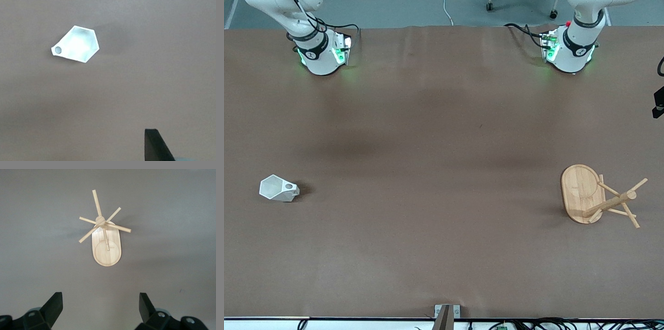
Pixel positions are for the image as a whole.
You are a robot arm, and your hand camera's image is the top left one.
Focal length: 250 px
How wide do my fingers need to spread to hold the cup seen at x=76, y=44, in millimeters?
100 mm.
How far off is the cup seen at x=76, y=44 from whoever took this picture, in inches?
24.8 in.
